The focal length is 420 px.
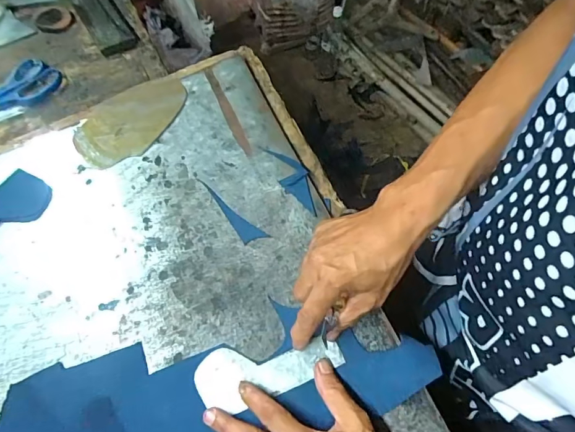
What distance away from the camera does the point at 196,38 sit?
0.99 metres

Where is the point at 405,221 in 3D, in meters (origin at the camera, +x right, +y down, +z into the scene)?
(0.099, 0.004, 0.357)

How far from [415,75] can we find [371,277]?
1483 millimetres

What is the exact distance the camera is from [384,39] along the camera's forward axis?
168.3cm

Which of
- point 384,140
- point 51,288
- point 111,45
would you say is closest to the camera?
point 51,288

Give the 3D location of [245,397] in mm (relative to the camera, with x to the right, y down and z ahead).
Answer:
(-37, 159, 374)

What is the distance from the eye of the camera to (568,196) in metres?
0.24

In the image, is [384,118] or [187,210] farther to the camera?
[384,118]

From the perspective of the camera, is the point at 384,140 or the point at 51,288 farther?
the point at 384,140

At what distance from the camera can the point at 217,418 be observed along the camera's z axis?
1.217 feet

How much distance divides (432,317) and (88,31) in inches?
24.18

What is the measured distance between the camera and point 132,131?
513 millimetres

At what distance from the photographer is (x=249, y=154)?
1.622 feet

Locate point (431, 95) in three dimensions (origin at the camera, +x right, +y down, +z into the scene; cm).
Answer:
(55.5, -46.4, 164.0)

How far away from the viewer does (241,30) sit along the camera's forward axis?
188.1cm

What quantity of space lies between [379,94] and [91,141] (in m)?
1.36

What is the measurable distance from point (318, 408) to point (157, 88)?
412mm

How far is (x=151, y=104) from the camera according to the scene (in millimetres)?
526

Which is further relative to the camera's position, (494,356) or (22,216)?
(22,216)

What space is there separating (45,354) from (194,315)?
146 mm

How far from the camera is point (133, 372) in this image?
0.40 meters

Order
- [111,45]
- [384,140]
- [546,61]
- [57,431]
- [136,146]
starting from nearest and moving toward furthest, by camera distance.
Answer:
[546,61], [57,431], [136,146], [111,45], [384,140]

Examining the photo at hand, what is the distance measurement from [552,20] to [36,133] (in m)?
0.56
